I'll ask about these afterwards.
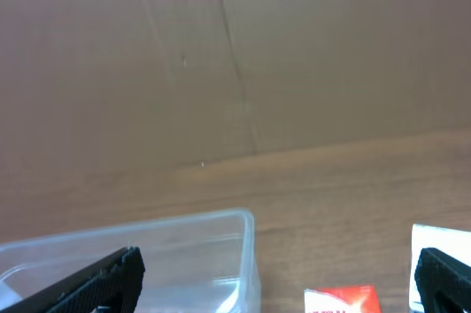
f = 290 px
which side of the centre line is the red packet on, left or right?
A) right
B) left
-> A
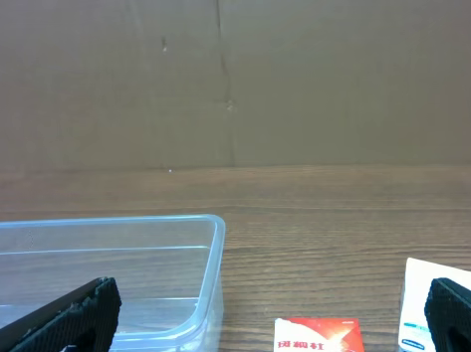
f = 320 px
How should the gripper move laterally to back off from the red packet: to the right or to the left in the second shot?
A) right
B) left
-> B
